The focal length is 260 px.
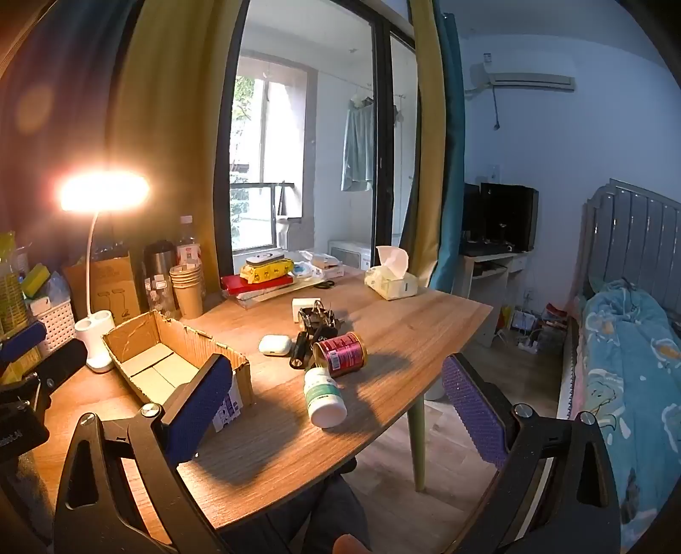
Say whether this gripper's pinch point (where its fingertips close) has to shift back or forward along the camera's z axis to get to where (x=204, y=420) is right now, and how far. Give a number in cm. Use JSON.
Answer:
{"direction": "back", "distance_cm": 5.1}

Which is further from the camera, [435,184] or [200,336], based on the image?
[435,184]

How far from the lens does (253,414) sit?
0.919 feet

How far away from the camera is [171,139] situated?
0.48 m

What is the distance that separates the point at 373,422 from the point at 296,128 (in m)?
2.63

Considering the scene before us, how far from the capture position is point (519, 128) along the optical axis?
146.1cm

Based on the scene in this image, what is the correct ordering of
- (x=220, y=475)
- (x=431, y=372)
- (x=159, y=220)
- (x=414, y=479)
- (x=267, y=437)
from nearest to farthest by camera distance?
(x=220, y=475)
(x=267, y=437)
(x=431, y=372)
(x=159, y=220)
(x=414, y=479)

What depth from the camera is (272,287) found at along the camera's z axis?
0.67 metres

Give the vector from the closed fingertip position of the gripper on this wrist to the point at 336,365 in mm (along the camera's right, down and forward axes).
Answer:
(-1, 78, 207)

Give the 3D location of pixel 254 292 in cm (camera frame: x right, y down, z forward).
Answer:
(-20.8, 3.6, 64.4)

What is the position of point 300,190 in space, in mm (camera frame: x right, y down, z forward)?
(-351, -850, 2430)

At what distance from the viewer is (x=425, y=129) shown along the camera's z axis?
1.10m

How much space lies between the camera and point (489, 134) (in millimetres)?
1659

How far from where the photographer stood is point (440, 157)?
3.516ft

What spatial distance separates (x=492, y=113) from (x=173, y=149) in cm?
228.5

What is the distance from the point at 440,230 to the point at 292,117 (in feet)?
6.54

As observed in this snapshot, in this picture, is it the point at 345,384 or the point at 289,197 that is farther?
the point at 289,197

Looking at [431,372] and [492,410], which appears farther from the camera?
[431,372]

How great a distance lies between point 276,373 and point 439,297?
1.480 feet

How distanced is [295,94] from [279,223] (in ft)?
4.41

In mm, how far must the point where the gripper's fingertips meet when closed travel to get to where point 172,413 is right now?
85

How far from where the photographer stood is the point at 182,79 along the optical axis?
1.407 feet

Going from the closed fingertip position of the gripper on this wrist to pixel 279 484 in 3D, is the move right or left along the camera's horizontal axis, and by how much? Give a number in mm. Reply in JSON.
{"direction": "left", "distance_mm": 56}

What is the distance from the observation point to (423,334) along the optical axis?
1.520 feet

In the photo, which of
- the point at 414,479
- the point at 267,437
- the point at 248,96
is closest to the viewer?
the point at 267,437

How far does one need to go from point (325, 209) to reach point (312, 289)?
206.5 cm

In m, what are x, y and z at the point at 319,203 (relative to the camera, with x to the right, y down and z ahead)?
(-0.176, -0.754, 2.562)
